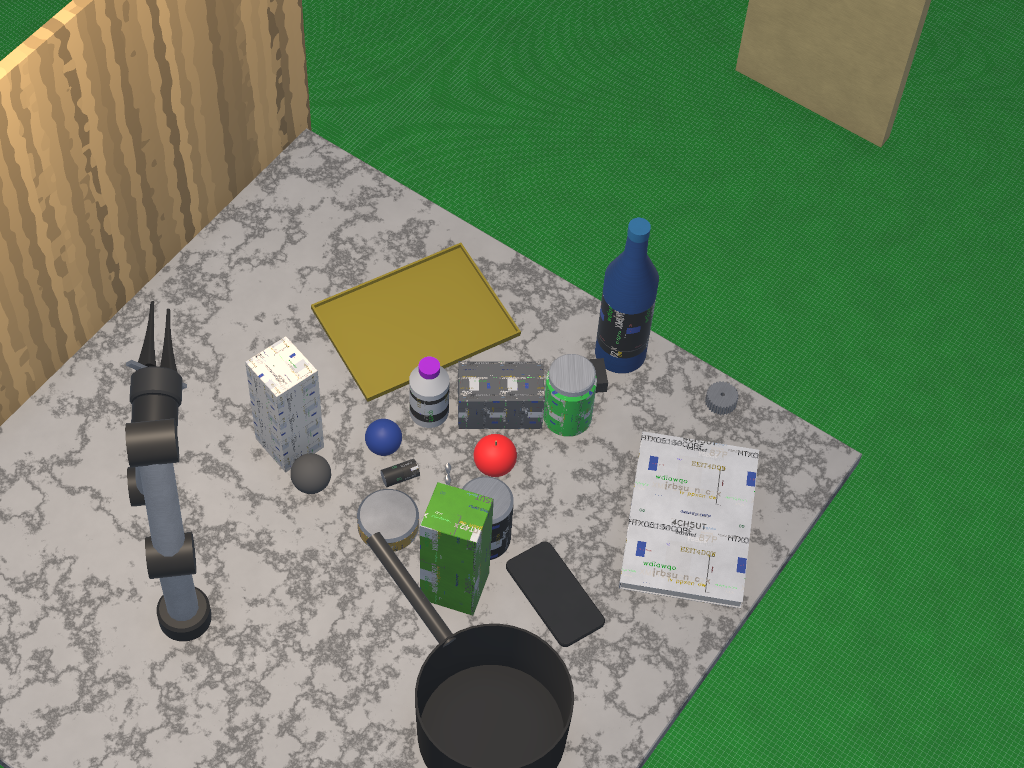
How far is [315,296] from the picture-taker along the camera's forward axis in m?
2.89

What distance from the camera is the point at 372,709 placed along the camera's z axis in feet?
8.30

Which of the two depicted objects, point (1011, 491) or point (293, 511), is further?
point (1011, 491)

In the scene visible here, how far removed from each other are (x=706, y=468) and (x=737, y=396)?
0.431 ft

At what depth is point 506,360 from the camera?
2839 millimetres

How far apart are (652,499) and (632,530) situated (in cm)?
5.8

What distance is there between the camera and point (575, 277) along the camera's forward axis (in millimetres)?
3951

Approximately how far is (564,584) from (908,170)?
184.7 cm

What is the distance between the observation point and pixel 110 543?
264.8 centimetres

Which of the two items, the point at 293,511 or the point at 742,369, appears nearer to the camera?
the point at 293,511

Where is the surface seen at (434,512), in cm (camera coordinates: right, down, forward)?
(-9.8, 16.3, 245.9)

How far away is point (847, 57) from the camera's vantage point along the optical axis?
403.7cm

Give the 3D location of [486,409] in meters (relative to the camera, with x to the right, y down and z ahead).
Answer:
(-0.036, 0.036, 2.728)

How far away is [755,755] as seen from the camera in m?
3.39

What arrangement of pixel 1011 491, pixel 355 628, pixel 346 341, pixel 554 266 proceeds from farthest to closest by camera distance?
pixel 554 266 → pixel 1011 491 → pixel 346 341 → pixel 355 628

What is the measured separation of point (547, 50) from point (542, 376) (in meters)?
1.72

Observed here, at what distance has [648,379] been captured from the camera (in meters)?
2.83

